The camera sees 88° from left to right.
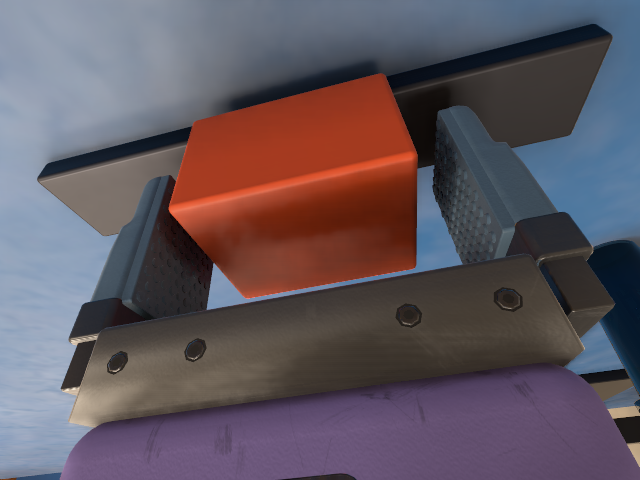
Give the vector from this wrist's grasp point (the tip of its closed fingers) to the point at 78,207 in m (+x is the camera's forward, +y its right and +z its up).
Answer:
(0.020, -0.105, -0.008)

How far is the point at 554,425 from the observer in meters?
0.047

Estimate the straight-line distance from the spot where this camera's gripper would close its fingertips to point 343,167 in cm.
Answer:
4.4

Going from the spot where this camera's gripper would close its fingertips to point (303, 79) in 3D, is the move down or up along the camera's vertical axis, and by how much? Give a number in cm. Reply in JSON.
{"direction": "up", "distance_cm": 3.7}

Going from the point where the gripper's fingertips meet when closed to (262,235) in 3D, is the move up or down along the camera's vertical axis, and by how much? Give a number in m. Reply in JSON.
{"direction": "down", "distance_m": 0.021}

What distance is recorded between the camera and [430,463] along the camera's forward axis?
0.048 metres

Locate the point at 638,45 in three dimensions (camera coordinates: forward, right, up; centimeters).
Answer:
(12.3, 11.8, 7.2)

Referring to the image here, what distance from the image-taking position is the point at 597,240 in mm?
222

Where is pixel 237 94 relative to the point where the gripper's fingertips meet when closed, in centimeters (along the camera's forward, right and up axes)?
(-0.3, -2.7, 3.3)

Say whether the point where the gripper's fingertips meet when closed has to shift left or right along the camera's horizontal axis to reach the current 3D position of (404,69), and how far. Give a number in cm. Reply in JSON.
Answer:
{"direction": "right", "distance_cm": 3.5}

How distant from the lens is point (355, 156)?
0.288 ft

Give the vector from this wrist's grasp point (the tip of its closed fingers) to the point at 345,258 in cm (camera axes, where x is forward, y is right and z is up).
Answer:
(-1.3, 1.3, -2.9)

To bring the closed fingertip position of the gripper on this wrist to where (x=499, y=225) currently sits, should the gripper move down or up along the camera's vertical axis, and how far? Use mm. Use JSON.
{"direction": "down", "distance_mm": 19}

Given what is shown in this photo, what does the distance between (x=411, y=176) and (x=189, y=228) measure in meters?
0.065

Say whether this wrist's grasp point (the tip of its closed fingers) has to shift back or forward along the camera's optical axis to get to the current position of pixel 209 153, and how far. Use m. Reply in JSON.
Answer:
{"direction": "back", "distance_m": 0.025}

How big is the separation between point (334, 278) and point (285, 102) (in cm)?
6.5

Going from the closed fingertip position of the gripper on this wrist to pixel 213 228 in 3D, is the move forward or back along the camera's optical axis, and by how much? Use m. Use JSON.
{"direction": "back", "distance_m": 0.030}

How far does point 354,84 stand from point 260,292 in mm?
83

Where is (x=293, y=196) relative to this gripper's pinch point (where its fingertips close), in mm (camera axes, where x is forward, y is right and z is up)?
(-38, -3, -10)

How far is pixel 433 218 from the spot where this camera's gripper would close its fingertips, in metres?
0.094
